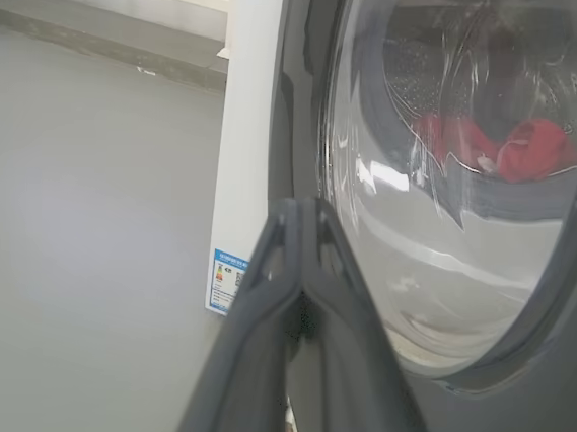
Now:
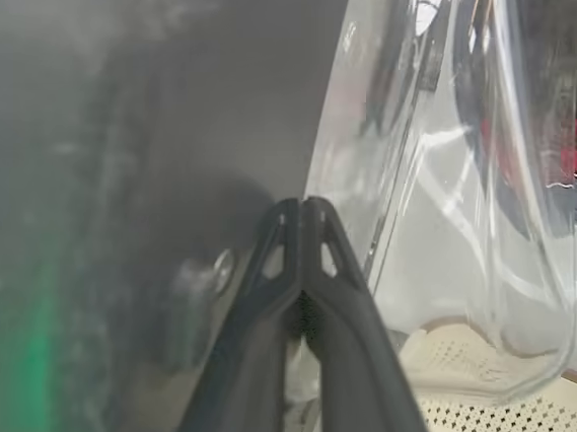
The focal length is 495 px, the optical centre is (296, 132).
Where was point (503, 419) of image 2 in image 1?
hidden
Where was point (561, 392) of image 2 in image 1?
hidden
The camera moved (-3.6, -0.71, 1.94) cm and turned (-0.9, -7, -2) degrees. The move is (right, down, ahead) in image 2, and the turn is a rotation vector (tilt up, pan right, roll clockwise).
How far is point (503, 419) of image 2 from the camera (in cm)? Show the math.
In image 1: hidden, so can't triangulate
Estimated depth ≈ 56.7 cm
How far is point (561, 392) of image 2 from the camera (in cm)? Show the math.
In image 1: hidden, so can't triangulate
Estimated depth ≈ 52.8 cm
